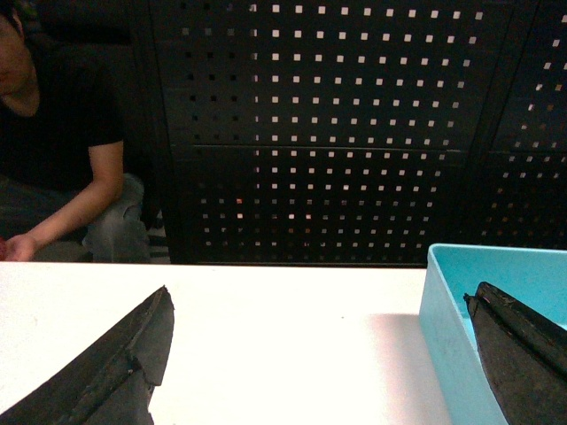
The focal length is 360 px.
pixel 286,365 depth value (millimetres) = 382
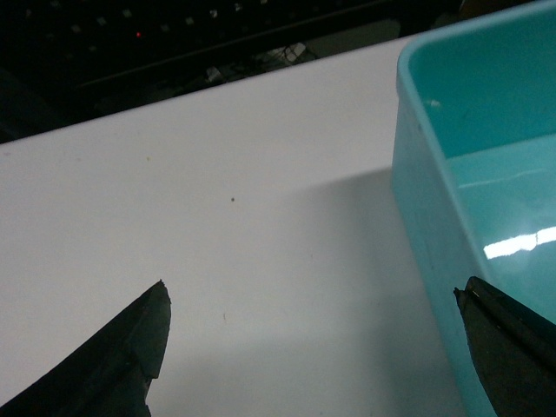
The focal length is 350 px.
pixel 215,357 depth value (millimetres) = 209
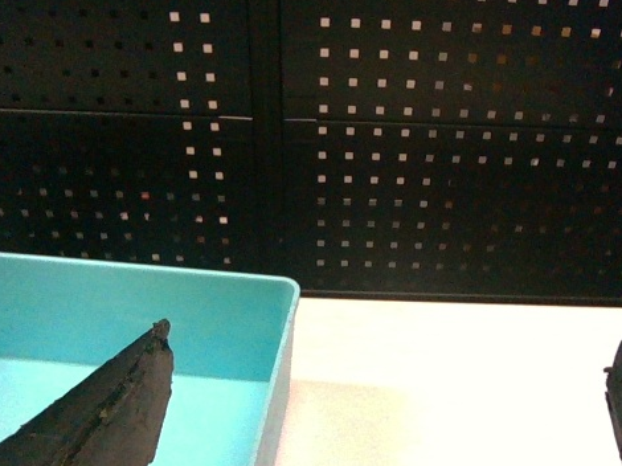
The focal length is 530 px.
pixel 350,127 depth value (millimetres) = 709
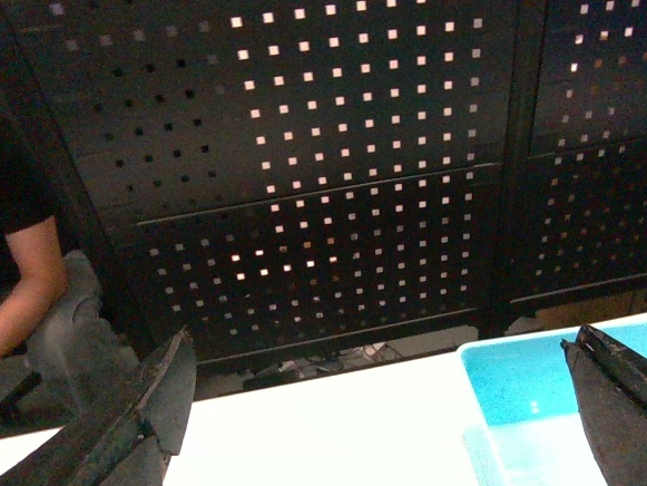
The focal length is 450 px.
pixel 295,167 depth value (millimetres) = 629
